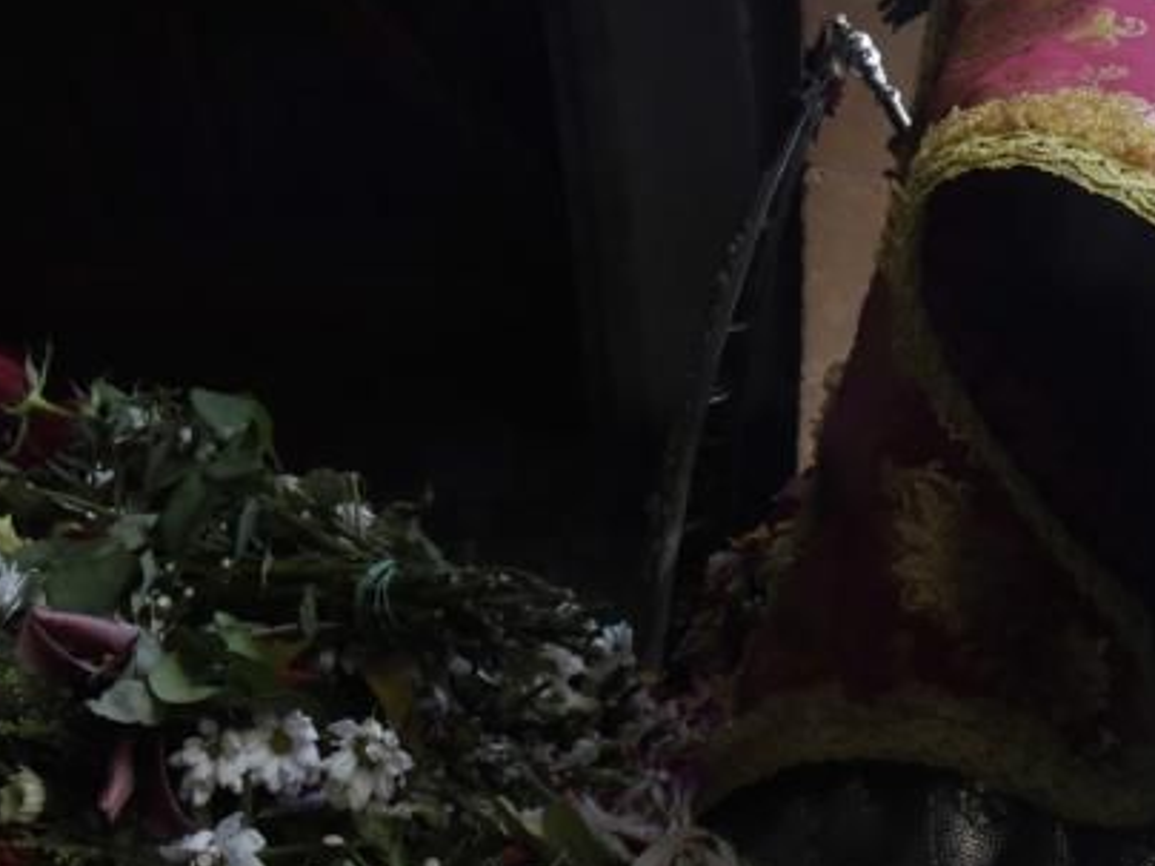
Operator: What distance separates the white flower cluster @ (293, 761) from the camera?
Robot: 1.45 m
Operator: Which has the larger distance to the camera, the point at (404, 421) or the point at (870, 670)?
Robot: the point at (404, 421)
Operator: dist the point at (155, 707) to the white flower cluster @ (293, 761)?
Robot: 0.08 m
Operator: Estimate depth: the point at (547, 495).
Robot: 3.53 m
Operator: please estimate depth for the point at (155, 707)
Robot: 1.44 m
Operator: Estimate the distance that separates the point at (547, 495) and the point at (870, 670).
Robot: 1.85 m
